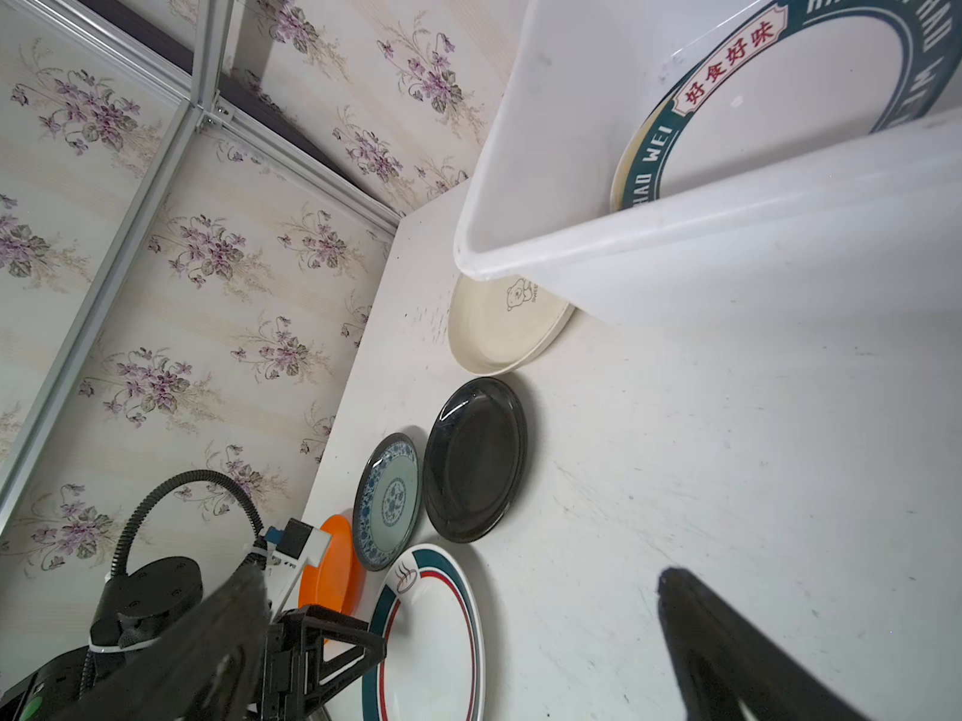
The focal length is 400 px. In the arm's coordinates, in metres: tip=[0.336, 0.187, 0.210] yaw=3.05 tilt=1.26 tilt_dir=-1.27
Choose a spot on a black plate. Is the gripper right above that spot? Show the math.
Black plate: pixel (477, 444)
Spot straight below the gripper: (759, 619)
Gap right in the picture ≈ -0.200 m
Gap up in the picture ≈ 0.155 m
Picture right, in the arm's axes = (cos(yaw), sin(yaw)) = (cos(3.05), sin(3.05)) = (-0.996, 0.091)
Picture up, in the arm's axes = (-sin(yaw), cos(yaw)) = (-0.091, -0.996)
Move = gap right · picture right + gap up · picture up = -0.200 · (-0.996, 0.091) + 0.155 · (-0.091, -0.996) = (0.185, -0.173) m
Target = tip + move = (0.336, 0.187) + (0.185, -0.173) = (0.521, 0.014) m
Distance to move = √(0.185² + (-0.173)²) = 0.253 m
Lined up (within 0.02 m)? 0.253 ≥ 0.02, so no
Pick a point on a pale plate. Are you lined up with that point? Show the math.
Pale plate: pixel (508, 319)
Spot straight below the gripper: (759, 619)
Gap right in the picture ≈ -0.141 m
Gap up in the picture ≈ 0.273 m
Picture right, in the arm's axes = (cos(yaw), sin(yaw)) = (cos(3.05), sin(3.05)) = (-0.996, 0.091)
Picture up, in the arm's axes = (-sin(yaw), cos(yaw)) = (-0.091, -0.996)
Move = gap right · picture right + gap up · picture up = -0.141 · (-0.996, 0.091) + 0.273 · (-0.091, -0.996) = (0.116, -0.285) m
Target = tip + move = (0.336, 0.187) + (0.116, -0.285) = (0.452, -0.098) m
Distance to move = √(0.116² + (-0.285)²) = 0.308 m
Lined up (within 0.02 m)? 0.308 ≥ 0.02, so no
